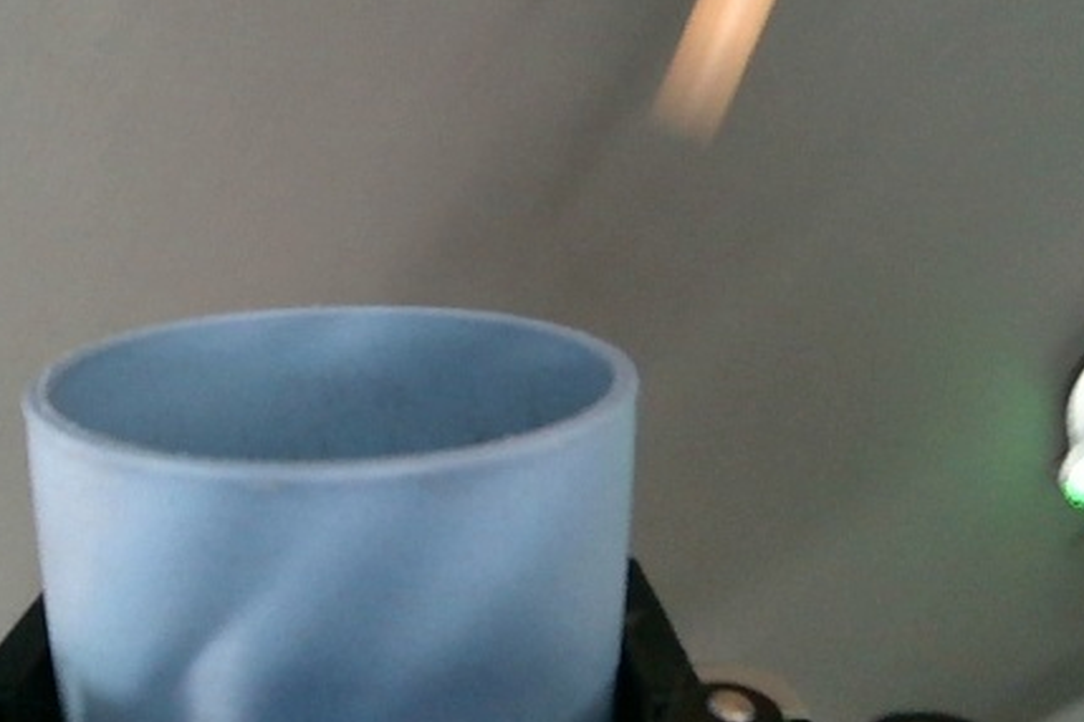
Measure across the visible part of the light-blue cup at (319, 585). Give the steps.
Real span ≈ 6.9 cm
Edges: (46, 585), (622, 585)
Span in pixels = 622 - 46 = 576 px
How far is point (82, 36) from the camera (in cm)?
49.4
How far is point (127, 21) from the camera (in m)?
0.488
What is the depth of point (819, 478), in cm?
62.1
